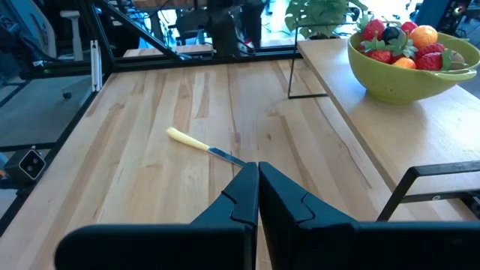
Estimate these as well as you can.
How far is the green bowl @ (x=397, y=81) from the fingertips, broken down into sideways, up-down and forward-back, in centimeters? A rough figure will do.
right: 18 / up: 1 / forward: 19
